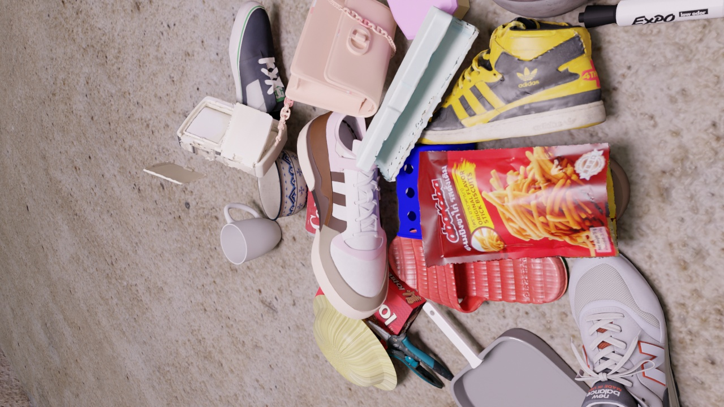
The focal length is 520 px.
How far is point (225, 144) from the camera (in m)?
0.699
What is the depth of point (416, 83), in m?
0.564
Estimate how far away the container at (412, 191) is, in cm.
65.4
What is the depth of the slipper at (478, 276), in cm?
66.8
